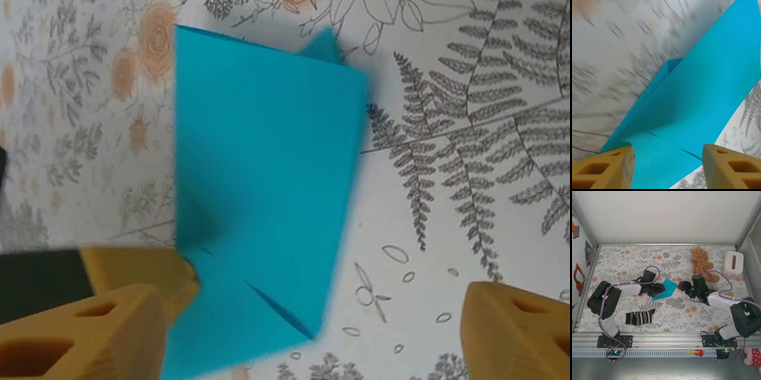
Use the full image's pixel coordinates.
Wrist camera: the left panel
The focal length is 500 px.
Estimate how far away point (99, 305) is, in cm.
8.2
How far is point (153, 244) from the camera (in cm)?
26.6
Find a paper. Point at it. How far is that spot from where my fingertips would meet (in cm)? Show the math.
Where the fingertips would meet: pixel (313, 309), depth ≈ 9.4 cm
Paper: pixel (265, 168), depth ≈ 19.4 cm
Ahead = object depth − fingertip depth = 19.4 − 9.4 = 10.0 cm
Right of the fingertips ≈ -1.8 cm
Down from the fingertips ≈ -1.8 cm
Total distance = √(ahead² + right² + down²) = √(10.0² + (-1.8)² + (-1.8)²) = 10.3 cm
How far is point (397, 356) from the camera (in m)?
0.159
